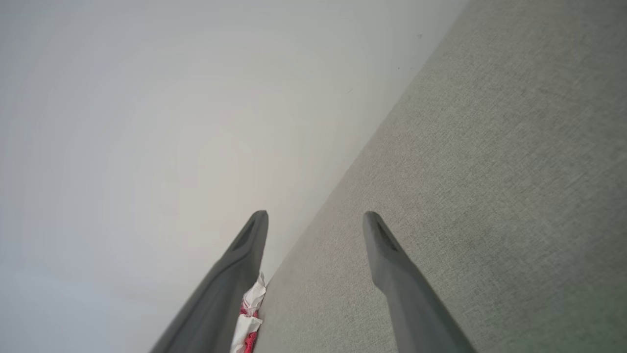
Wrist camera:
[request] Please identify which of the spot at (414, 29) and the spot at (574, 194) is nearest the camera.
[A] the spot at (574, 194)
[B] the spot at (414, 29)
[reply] A
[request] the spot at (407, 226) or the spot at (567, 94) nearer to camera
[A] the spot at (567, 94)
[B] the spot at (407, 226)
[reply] A
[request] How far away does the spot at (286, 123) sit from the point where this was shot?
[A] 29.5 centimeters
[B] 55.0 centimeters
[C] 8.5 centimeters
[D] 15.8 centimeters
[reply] B
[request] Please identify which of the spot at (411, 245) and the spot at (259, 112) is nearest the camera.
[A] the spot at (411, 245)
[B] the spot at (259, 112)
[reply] A
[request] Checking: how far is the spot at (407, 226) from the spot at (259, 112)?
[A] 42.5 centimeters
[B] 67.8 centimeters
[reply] A
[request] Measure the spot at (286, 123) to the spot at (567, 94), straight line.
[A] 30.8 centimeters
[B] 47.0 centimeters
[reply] B
